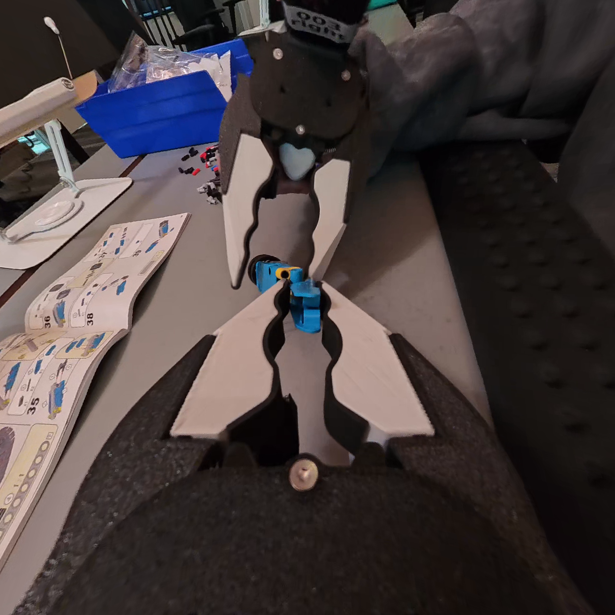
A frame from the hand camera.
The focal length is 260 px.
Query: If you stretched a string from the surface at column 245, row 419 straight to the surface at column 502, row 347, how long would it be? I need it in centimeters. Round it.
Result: Close to 16 centimeters.
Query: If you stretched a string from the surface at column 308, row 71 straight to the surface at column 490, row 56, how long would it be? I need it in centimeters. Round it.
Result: Close to 20 centimeters.
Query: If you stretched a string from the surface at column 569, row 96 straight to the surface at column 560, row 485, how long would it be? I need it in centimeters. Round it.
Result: Close to 33 centimeters.
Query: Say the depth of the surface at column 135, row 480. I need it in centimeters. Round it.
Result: 5 centimeters from the camera.
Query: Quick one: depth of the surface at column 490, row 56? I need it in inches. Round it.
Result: It's about 9 inches away.
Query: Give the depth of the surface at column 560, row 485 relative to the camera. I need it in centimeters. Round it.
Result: Approximately 11 centimeters.
